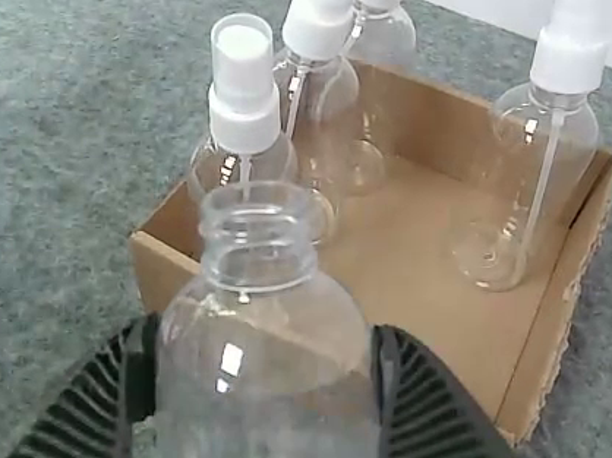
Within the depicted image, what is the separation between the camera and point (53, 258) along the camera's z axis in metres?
0.359

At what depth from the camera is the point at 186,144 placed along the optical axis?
0.425m

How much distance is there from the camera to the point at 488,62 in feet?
1.685

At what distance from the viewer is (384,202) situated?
0.414 meters

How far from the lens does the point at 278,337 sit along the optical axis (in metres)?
0.122

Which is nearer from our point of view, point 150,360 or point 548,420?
point 150,360

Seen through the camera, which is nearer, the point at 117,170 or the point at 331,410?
the point at 331,410

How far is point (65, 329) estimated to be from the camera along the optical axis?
33.4 centimetres

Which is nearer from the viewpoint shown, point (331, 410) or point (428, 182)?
point (331, 410)

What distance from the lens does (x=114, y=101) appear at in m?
0.442

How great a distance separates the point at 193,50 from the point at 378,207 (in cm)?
18.7

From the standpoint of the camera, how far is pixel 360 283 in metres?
0.380

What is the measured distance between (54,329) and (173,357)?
234mm

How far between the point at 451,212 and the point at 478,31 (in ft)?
0.657

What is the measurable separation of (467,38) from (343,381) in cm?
46.0

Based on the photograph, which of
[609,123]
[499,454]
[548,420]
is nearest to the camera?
[499,454]

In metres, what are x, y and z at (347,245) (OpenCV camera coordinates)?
(0.025, 0.010, 0.395)

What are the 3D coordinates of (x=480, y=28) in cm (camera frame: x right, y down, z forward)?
(14.2, -16.3, 53.7)

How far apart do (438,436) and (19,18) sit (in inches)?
19.30

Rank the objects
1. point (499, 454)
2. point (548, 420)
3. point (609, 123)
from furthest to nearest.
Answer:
point (609, 123), point (548, 420), point (499, 454)

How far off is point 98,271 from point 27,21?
0.239m

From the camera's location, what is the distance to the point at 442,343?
362 millimetres

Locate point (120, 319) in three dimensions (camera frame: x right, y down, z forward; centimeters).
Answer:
(-9.6, 4.7, 34.0)
